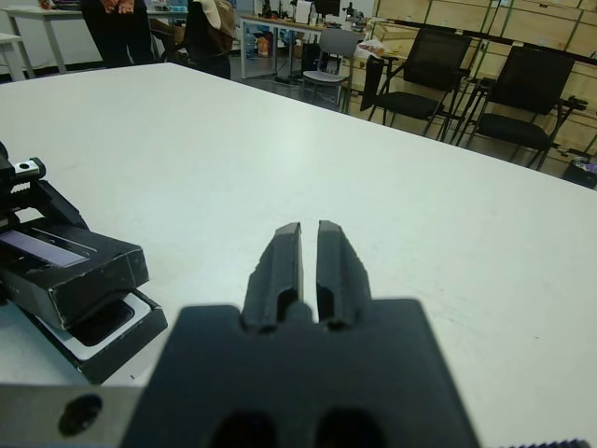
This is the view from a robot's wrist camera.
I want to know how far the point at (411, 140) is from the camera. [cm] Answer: 51.6 cm
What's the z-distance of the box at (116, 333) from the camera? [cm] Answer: 15.3 cm
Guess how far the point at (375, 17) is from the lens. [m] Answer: 2.512 m
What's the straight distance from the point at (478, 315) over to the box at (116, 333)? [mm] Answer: 253 mm
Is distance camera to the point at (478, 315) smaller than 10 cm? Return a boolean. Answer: false
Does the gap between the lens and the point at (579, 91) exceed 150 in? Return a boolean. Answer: false
